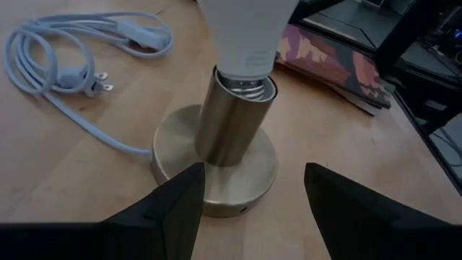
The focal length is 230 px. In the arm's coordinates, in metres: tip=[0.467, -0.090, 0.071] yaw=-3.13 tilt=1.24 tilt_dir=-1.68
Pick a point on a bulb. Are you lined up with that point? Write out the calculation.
Bulb: at (247, 22)
Where the gripper would land if lowered straight down: (215, 235)
Error right in the image ~ -0.022 m (measured parallel to the ground, though from here the point appears right of the landing spot)
Error up in the image ~ 0.039 m
Image right, in the arm's axes = (cos(yaw), sin(yaw)) = (cos(-3.13), sin(-3.13)) = (-1.000, -0.012)
Image up, in the arm's axes = (-sin(yaw), cos(yaw)) = (0.012, -1.000)
Move = error right * image right + error up * image up = -0.022 * (-1.000, -0.012) + 0.039 * (0.012, -1.000) = (0.022, -0.039) m
Goal = tip + move = (0.467, -0.090) + (0.022, -0.039) = (0.489, -0.129) m
Distance to move = sqrt(0.022**2 + (-0.039)**2) = 0.045 m
Lined up (within 0.02 m)? 0.045 >= 0.02, so no
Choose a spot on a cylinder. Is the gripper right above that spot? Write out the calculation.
Cylinder: at (238, 102)
Where the gripper would land if lowered straight down: (215, 235)
Error right in the image ~ -0.012 m (measured parallel to the ground, though from here the point appears right of the landing spot)
Error up in the image ~ 0.036 m
Image right, in the arm's axes = (cos(yaw), sin(yaw)) = (cos(-3.13), sin(-3.13)) = (-1.000, -0.012)
Image up, in the arm's axes = (-sin(yaw), cos(yaw)) = (0.012, -1.000)
Move = error right * image right + error up * image up = -0.012 * (-1.000, -0.012) + 0.036 * (0.012, -1.000) = (0.012, -0.036) m
Goal = tip + move = (0.467, -0.090) + (0.012, -0.036) = (0.479, -0.126) m
Distance to move = sqrt(0.012**2 + (-0.036)**2) = 0.038 m
Lined up (within 0.02 m)? 0.038 >= 0.02, so no
